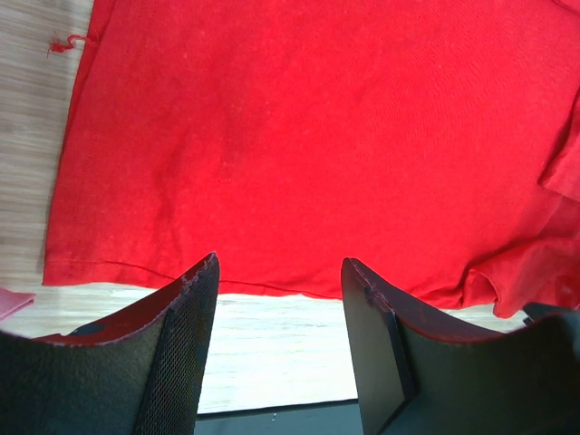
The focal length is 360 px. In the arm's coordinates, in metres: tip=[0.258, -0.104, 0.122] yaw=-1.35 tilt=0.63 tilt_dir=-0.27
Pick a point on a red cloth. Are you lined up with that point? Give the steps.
Red cloth: at (286, 136)
Spot straight below the gripper: (233, 197)
Offset right in the picture: about 0.038 m
Offset up in the picture: about 0.041 m
Picture right, in the arm's axes = (cos(yaw), sin(yaw)) = (cos(-1.35), sin(-1.35)) = (0.219, -0.976)
Picture up, in the arm's axes = (-sin(yaw), cos(yaw)) = (0.976, 0.219)
Move = offset right * picture right + offset up * picture up = 0.038 * (0.219, -0.976) + 0.041 * (0.976, 0.219) = (0.048, -0.028) m
Target = tip + move = (0.258, -0.104) + (0.048, -0.028) = (0.306, -0.132) m
Length of the move = sqrt(0.048^2 + (-0.028)^2) = 0.056 m
Lined up (within 0.02 m)? 0.056 >= 0.02, so no
